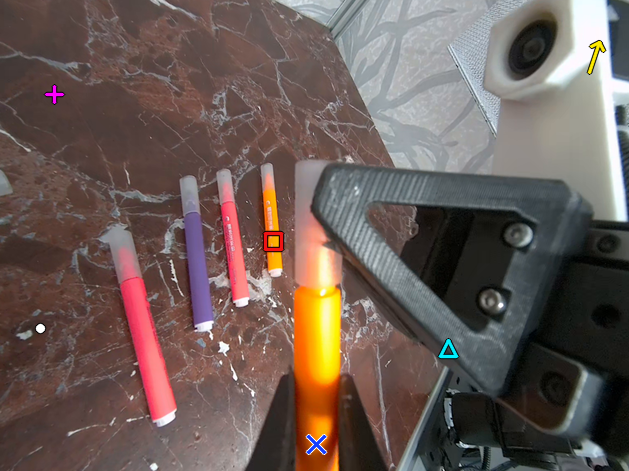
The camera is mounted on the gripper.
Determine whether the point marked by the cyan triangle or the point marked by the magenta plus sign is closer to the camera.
point marked by the cyan triangle
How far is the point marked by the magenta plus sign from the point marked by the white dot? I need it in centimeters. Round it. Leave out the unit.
18
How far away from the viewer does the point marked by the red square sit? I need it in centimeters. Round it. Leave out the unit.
31
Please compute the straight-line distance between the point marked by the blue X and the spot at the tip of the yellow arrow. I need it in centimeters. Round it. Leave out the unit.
15
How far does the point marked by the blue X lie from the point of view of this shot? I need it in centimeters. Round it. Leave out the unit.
7
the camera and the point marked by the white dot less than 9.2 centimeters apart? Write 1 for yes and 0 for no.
0
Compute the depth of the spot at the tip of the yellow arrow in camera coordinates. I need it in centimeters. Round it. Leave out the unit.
9
